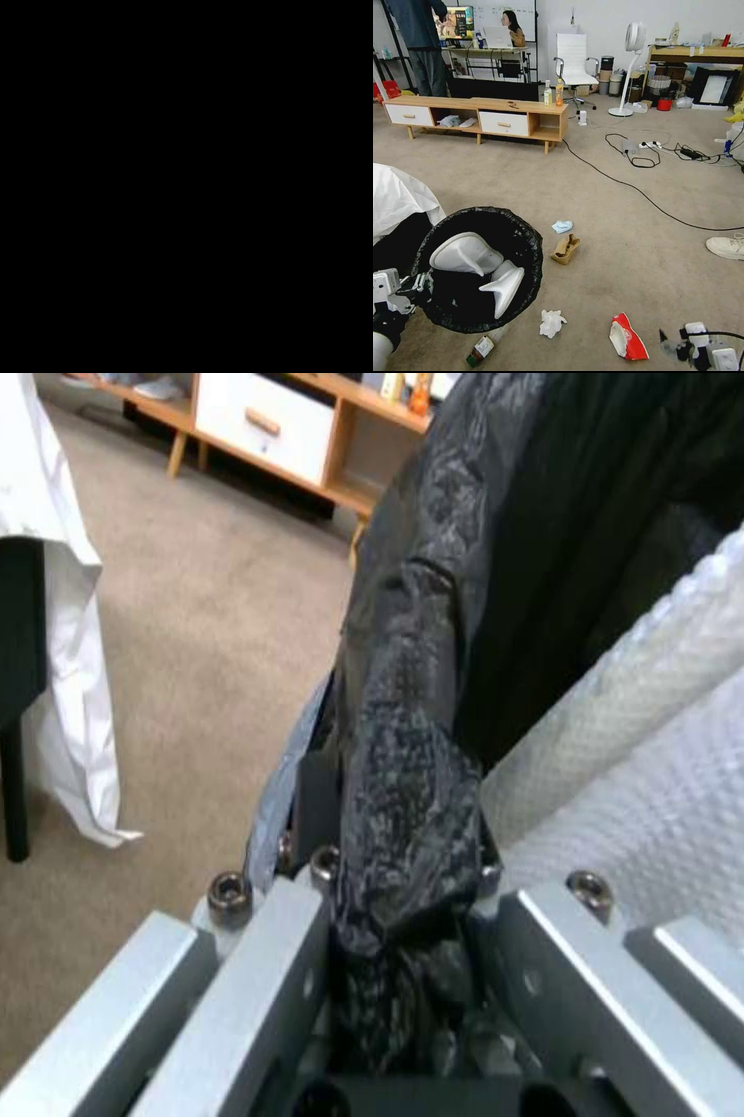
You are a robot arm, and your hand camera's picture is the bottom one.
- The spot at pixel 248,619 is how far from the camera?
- 49.8 in
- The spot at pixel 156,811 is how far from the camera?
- 30.3 in
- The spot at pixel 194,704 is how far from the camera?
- 38.4 in
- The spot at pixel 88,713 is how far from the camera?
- 24.2 in
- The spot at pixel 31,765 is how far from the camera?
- 25.0 in
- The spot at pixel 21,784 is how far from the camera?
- 23.3 in
